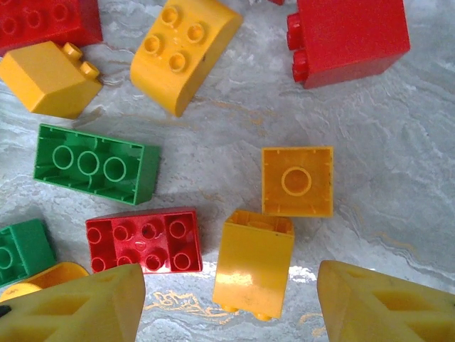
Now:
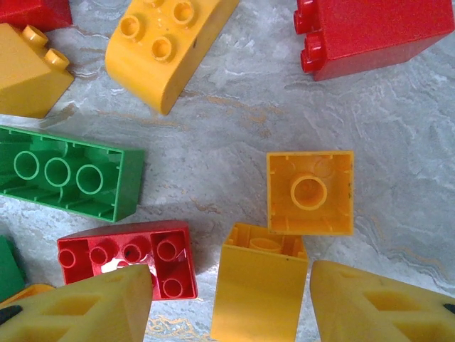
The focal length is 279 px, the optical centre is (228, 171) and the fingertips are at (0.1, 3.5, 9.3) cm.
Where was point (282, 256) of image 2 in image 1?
[273, 232]
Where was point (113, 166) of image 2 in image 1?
[134, 158]
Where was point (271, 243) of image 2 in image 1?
[266, 225]
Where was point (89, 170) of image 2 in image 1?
[114, 162]
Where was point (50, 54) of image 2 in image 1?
[85, 66]
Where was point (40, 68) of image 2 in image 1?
[76, 77]
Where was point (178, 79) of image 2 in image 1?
[190, 87]
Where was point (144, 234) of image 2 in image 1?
[159, 215]
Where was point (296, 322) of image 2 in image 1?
[284, 293]
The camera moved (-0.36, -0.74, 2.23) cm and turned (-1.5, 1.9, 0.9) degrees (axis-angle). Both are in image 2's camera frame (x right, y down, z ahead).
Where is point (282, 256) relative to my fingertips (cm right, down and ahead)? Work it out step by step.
In image 1: (273, 232)
Lens distortion: small
With the camera's turn undone = (273, 232) rotated by (1.5, -1.9, -0.9) degrees = (264, 223)
Parallax in y = 223 - 256 = -33 px
Pixels from centre = 223 - 171 = 52 px
Depth = (focal length * move down - pixels from centre * move ahead) / parallax = (279 * (-0.74) - 52 * 2.23) / (-33) = (-206.46 - 115.96) / (-33) = -322.42 / (-33) = 9.8 cm
Right of the camera = (x - centre x) * depth / focal length = (282 - 228) * 9.8 / 279 = 1.9 cm
Down from the camera = (y - centre y) * depth / focal length = (256 - 171) * 9.8 / 279 = 3.0 cm
From the fingertips = (right, down, depth) - fingertips = (1.9, 3.0, 9.8) - (0.1, 3.5, 9.3) = (1.8, -0.5, 0.5) cm
Between the fingers? maybe
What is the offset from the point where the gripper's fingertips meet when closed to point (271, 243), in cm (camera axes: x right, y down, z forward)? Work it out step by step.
In image 1: (266, 225)
Lens distortion: small
With the camera's turn undone = (266, 225) rotated by (1.5, -1.9, -0.9) degrees = (257, 217)
Parallax in y = 217 - 243 = -26 px
Pixels from centre = 217 - 171 = 46 px
Depth = (focal length * move down - pixels from centre * move ahead) / parallax = (279 * (-0.74) - 46 * 2.23) / (-26) = (-206.46 - 102.58) / (-26) = -309.04 / (-26) = 11.9 cm
Right of the camera = (x - centre x) * depth / focal length = (271 - 228) * 11.9 / 279 = 1.8 cm
Down from the camera = (y - centre y) * depth / focal length = (243 - 171) * 11.9 / 279 = 3.1 cm
From the fingertips = (right, down, depth) - fingertips = (1.8, 3.1, 11.9) - (0.1, 3.5, 9.3) = (1.7, -0.4, 2.6) cm
Between the fingers? no
